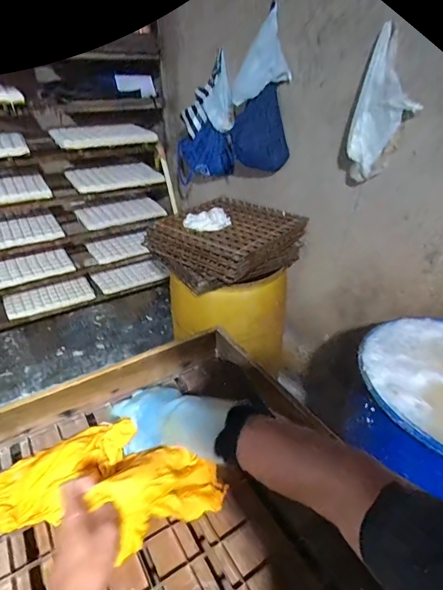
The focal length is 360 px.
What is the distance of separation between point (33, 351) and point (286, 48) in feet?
7.22

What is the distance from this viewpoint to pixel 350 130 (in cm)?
120.5

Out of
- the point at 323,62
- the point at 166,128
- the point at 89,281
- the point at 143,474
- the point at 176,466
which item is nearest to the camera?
the point at 143,474

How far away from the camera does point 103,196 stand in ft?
7.42

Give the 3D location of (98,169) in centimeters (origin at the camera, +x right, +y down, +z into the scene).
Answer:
(-72.5, -73.8, 213.1)

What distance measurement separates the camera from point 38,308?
2290 millimetres

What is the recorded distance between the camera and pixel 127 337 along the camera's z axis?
2509 millimetres

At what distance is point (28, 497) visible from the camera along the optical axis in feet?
1.87

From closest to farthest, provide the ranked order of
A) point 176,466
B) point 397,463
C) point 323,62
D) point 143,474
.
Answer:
1. point 143,474
2. point 176,466
3. point 397,463
4. point 323,62

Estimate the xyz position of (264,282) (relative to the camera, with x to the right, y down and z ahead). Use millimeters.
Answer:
(190, -54, 1599)

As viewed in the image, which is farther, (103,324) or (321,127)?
(103,324)

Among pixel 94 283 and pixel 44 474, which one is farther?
pixel 94 283

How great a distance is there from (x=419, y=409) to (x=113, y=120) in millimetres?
2069

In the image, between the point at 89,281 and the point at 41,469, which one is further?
the point at 89,281

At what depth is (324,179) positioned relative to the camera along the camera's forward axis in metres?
1.41

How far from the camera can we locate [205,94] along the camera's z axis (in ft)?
5.57

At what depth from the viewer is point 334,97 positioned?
123.9 centimetres

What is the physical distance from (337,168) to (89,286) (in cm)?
173.5

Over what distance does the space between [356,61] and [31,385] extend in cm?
220.0

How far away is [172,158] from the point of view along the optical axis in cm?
214.3

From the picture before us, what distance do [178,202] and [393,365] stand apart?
1688 millimetres

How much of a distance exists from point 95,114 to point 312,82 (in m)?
1.30

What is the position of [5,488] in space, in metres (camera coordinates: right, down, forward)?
(-0.345, 0.309, 0.578)
